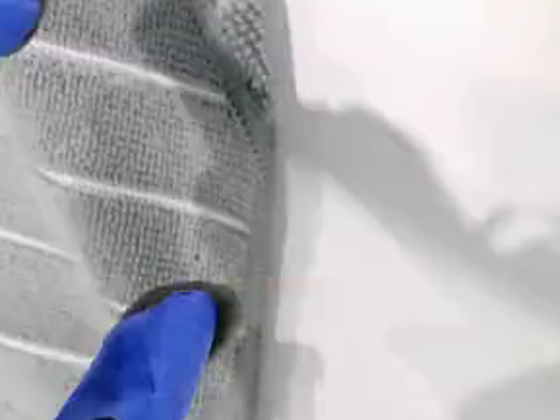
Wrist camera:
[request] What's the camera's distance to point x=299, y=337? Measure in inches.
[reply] Around 7.2 inches.
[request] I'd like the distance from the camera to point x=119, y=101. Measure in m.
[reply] Around 0.168 meters.
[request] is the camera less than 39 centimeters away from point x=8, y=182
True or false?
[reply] True.
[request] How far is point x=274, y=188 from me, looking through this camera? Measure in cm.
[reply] Around 17.2 centimeters.
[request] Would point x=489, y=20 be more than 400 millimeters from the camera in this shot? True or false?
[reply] False.
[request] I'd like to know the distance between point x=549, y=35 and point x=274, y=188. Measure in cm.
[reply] Around 5.8 centimeters.
